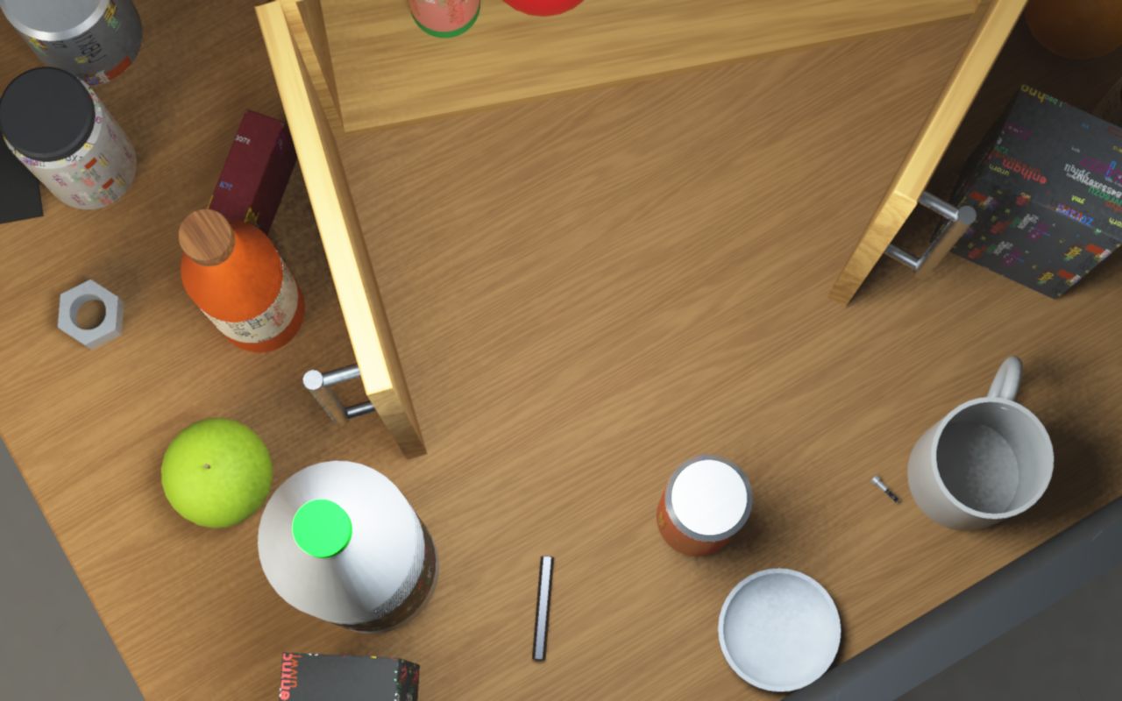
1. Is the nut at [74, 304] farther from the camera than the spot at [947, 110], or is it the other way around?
the nut at [74, 304]
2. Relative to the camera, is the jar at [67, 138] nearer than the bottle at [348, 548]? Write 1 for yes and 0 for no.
0
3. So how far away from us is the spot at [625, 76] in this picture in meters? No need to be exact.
about 1.5 m
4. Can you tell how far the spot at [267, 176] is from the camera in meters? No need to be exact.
about 1.4 m
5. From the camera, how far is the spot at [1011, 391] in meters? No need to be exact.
about 1.4 m
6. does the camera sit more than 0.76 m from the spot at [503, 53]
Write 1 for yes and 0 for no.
1
